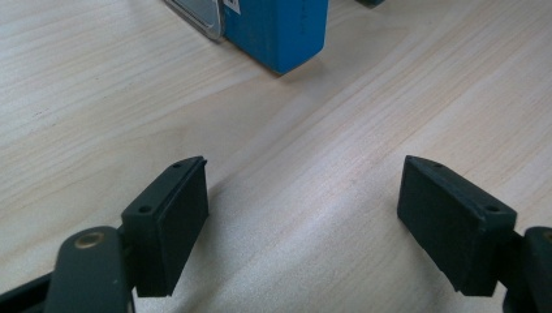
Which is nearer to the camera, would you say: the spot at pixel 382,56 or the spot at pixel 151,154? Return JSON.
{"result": "spot at pixel 151,154"}
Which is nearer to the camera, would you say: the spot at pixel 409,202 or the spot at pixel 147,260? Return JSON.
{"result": "spot at pixel 147,260"}
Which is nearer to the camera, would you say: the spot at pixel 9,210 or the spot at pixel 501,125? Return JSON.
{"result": "spot at pixel 9,210"}
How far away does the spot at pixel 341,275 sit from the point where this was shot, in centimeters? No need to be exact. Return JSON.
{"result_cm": 10}
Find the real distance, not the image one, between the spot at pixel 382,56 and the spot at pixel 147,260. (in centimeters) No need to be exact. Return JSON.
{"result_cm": 14}
